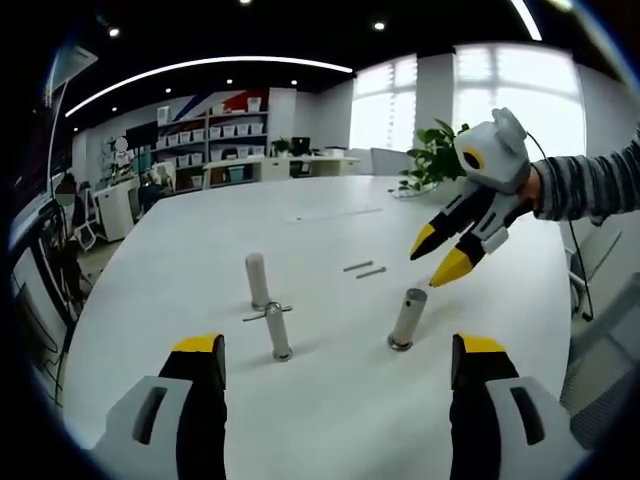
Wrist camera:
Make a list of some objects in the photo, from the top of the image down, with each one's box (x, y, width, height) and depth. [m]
white storage bin: [247, 97, 14, 15], 3.840 m
green potted plant: [397, 119, 69, 77], 0.740 m
white storage bin: [250, 123, 14, 12], 4.063 m
white storage bin: [237, 124, 12, 12], 3.919 m
white storage bin: [193, 128, 11, 14], 3.468 m
green potted plant: [272, 137, 19, 20], 2.958 m
white storage bin: [252, 146, 13, 11], 4.230 m
white chair: [371, 148, 42, 28], 1.405 m
white storage bin: [209, 149, 14, 13], 3.826 m
white storage bin: [191, 153, 12, 12], 3.640 m
white storage bin: [177, 155, 13, 13], 3.513 m
white storage bin: [191, 175, 12, 13], 3.800 m

